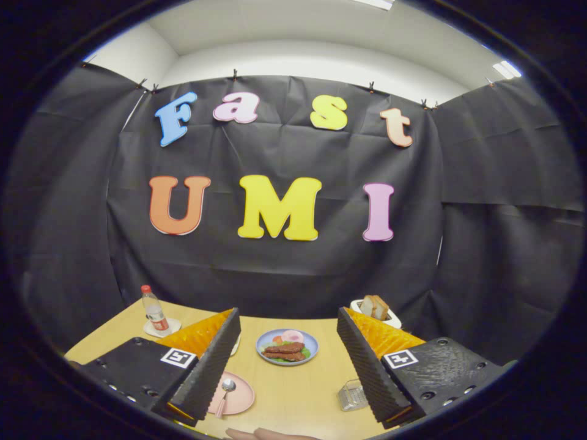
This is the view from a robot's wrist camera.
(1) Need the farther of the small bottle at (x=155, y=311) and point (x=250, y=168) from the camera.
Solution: Point (x=250, y=168).
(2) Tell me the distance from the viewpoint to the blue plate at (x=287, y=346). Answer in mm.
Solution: 501 mm.
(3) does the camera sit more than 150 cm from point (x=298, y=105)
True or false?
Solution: False.
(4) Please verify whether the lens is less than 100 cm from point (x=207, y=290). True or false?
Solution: True.
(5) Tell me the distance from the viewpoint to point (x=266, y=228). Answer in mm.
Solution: 859 mm.
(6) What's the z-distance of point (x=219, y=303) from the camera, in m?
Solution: 0.825 m.
